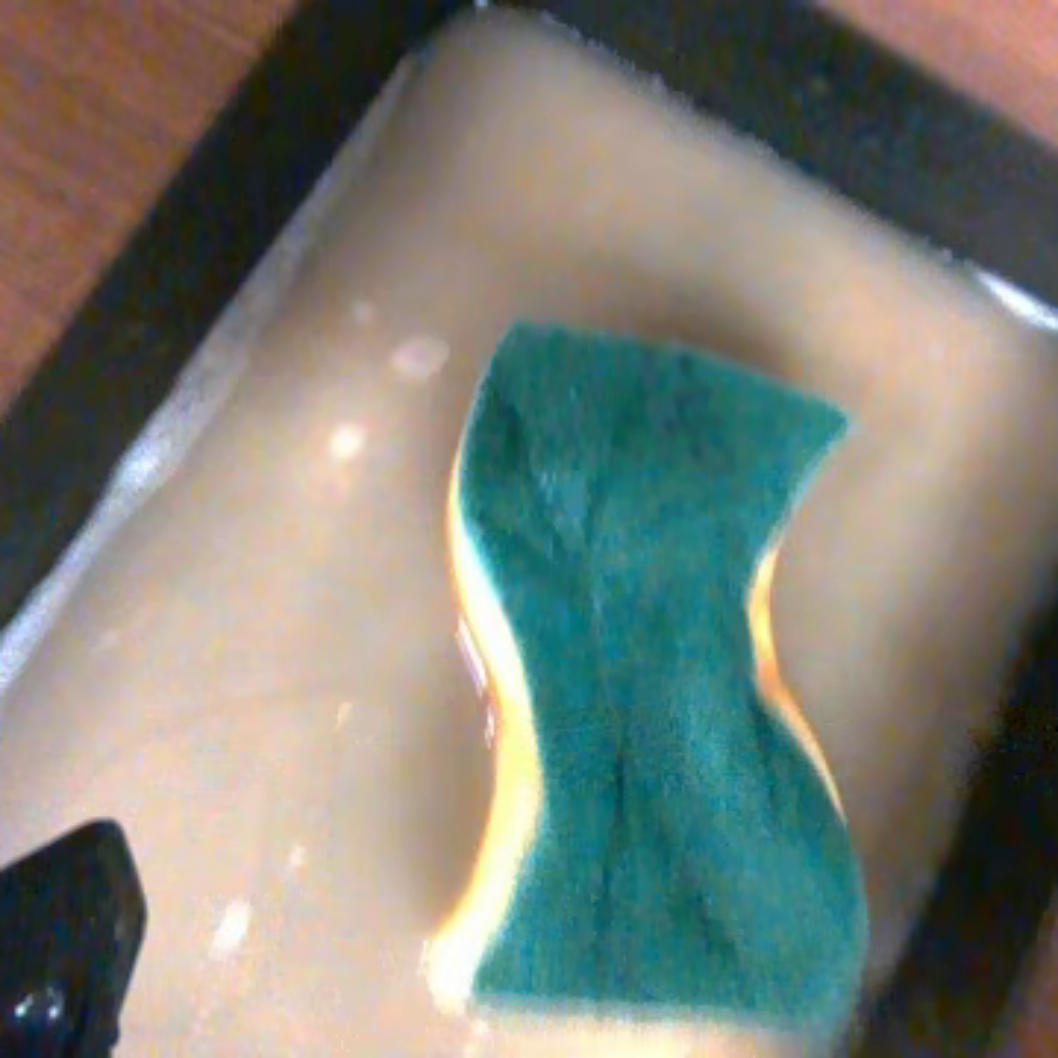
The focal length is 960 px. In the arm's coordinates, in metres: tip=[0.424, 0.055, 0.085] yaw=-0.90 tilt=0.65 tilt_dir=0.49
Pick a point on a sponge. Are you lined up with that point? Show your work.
Sponge: pixel (662, 897)
Going straight down, the gripper lands at: (554, 805)
Gap right in the picture ≈ 0.018 m
Gap up in the picture ≈ -0.014 m
Picture right, in the arm's axes = (cos(yaw), sin(yaw)) = (cos(-0.90), sin(-0.90)) = (0.622, -0.783)
Picture up, in the arm's axes = (-sin(yaw), cos(yaw)) = (0.783, 0.622)
Move = gap right × picture right + gap up × picture up = 0.018 × (0.622, -0.783) + (-0.014) × (0.783, 0.622) = (0.000, -0.023) m
Goal = tip + move = (0.424, 0.055) + (0.000, -0.023) = (0.424, 0.032) m
Distance to move = √(0.000² + (-0.023)²) = 0.023 m
Lined up (within 0.02 m)? 0.023 ≥ 0.02, so no
